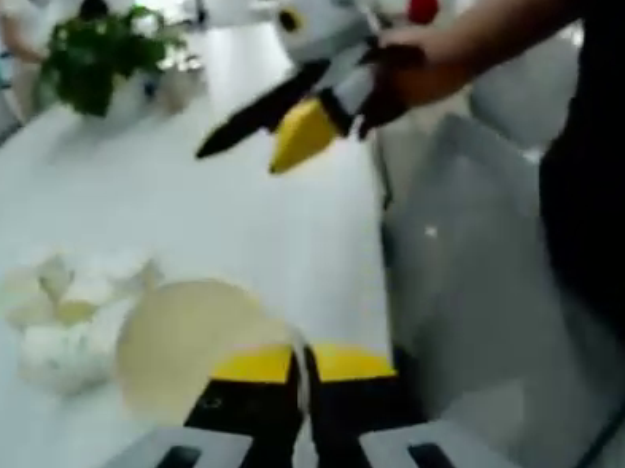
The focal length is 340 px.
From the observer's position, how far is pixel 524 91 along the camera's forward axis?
3.274ft

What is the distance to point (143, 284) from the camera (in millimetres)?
264

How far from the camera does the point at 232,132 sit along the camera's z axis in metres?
0.287

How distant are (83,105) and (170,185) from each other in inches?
14.17

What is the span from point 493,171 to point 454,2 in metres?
5.437

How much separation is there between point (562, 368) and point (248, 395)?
0.635 feet

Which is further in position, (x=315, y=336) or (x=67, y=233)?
(x=67, y=233)

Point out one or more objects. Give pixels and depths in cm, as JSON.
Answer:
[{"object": "loose cups", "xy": [77, 311], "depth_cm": 25.0}]

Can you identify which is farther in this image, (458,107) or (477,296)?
(458,107)

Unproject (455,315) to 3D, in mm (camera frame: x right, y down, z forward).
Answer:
(121, 71, 263)

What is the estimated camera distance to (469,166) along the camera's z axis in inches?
11.16

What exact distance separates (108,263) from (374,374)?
0.266m

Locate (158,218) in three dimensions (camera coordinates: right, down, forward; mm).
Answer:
(-214, -18, 438)

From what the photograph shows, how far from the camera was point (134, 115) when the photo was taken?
70.2cm

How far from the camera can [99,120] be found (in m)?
0.766

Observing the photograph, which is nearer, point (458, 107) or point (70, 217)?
point (70, 217)

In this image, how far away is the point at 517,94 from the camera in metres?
0.992

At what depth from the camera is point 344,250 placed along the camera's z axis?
37.6cm
